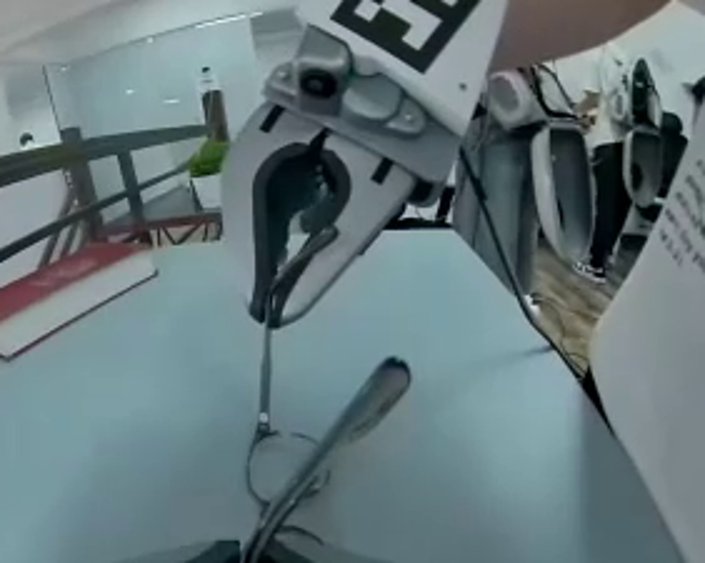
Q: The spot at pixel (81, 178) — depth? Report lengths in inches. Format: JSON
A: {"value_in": 117}
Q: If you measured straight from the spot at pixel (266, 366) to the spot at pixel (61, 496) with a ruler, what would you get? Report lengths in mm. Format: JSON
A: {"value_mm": 204}
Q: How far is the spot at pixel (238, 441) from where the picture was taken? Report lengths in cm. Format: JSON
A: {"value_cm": 25}
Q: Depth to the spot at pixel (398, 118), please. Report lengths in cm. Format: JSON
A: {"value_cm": 19}
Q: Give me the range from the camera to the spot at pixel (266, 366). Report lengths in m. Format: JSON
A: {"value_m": 0.33}
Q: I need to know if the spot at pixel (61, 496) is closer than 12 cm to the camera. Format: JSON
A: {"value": false}
